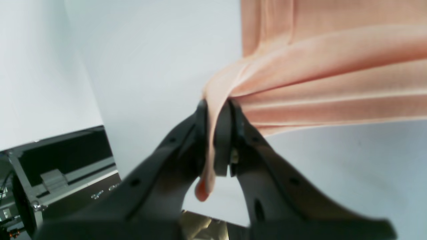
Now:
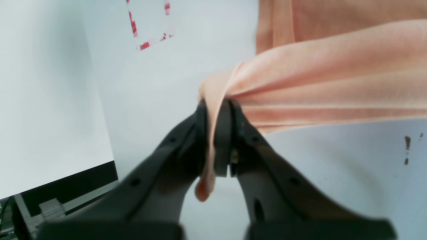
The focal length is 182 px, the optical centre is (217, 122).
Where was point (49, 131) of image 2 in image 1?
[36, 89]
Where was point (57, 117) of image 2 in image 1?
[44, 75]
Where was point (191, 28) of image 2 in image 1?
out of view
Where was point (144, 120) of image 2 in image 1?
[126, 65]
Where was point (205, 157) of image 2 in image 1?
on the gripper
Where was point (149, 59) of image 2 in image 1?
out of view
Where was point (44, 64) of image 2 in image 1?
[26, 18]
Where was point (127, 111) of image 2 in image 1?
[109, 59]
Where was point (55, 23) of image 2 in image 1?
out of view
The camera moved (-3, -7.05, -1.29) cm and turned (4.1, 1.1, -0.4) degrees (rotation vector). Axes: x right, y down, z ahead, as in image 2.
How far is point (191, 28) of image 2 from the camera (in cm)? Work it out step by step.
Same point in image 1: out of view, so can't triangulate
Estimated depth ≈ 23.9 cm
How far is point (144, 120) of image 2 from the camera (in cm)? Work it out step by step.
Same point in image 1: (126, 65)
Lens distortion: small
Without the rotation = (126, 65) rotated by (-4.1, -1.1, 0.4) degrees = (124, 78)
Parallax in y = 78 - 120 = -42 px
Pixels from centre = 78 - 122 = -44 px
Depth = (focal length · move down - pixels from centre · move ahead) / parallax = (182 · (-7.05) - (-44) · (-1.29)) / (-42) = (-1283.1 - 56.76) / (-42) = -1339.86 / (-42) = 31.9 cm
